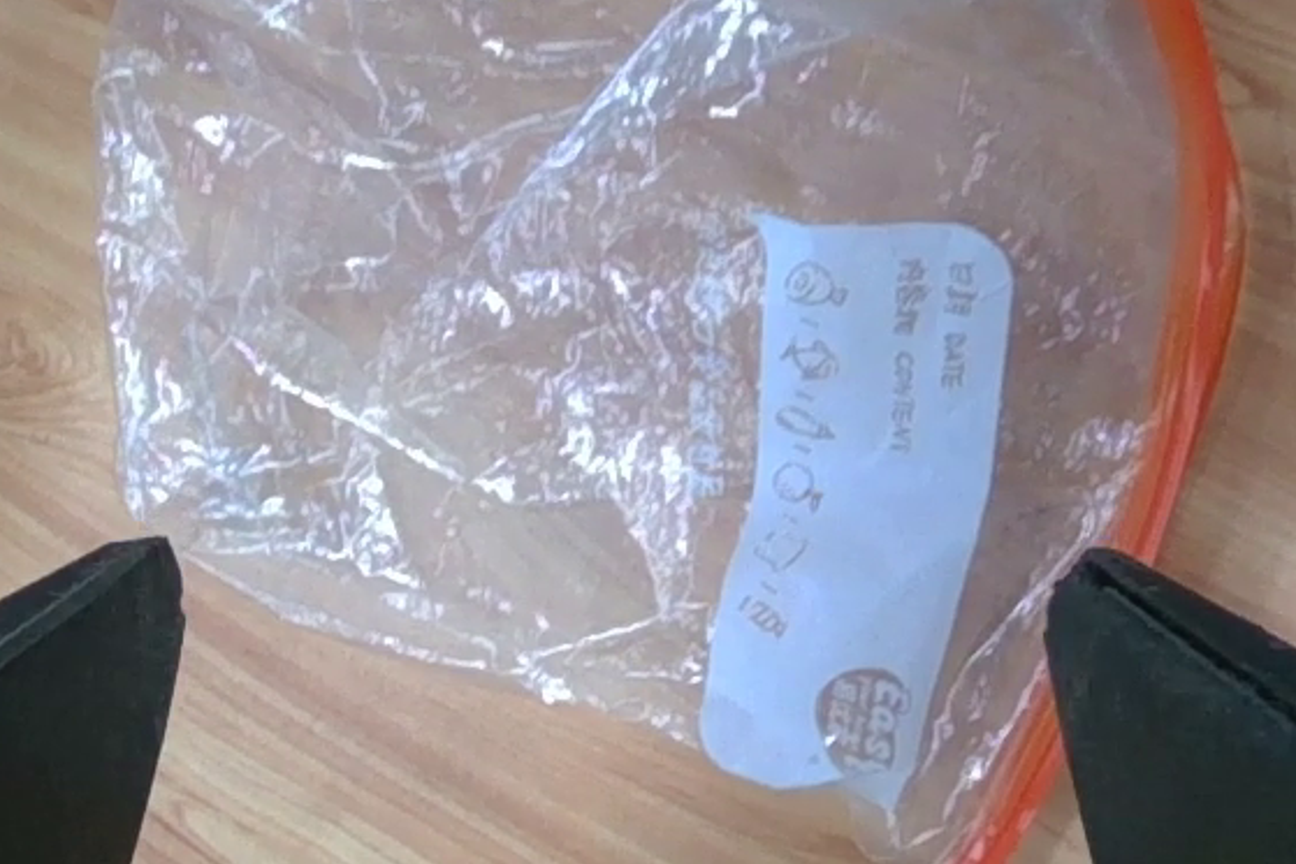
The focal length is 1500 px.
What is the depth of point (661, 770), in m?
0.375
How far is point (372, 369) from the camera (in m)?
0.390
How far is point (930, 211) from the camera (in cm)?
35.6
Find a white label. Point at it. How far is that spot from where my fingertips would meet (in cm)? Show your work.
Where the fingertips would meet: at (602, 577), depth ≈ 14.9 cm
White label: at (879, 290), depth ≈ 31.1 cm
Ahead = object depth − fingertip depth = 31.1 − 14.9 = 16.2 cm
Right of the fingertips ≈ 5.7 cm
Down from the fingertips ≈ -4.1 cm
Total distance = √(ahead² + right² + down²) = √(16.2² + 5.7² + (-4.1)²) = 17.7 cm
